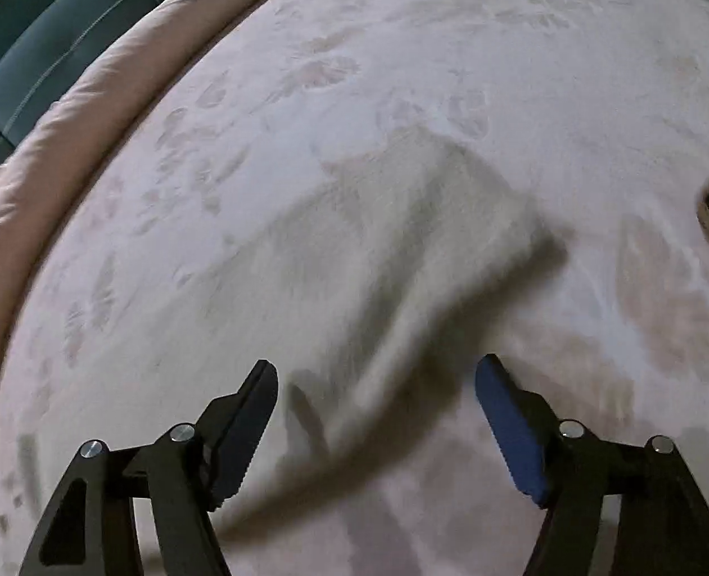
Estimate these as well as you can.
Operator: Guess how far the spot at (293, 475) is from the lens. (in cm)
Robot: approximately 11.1 cm
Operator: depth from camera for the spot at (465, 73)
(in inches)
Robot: approximately 7.0 in
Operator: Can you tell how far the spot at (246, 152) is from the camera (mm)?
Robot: approximately 228 mm
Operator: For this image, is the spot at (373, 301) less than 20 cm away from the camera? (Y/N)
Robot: Y
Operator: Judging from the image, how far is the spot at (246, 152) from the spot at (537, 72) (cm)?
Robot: approximately 20.5 cm
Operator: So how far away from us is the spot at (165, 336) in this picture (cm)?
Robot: approximately 17.7 cm
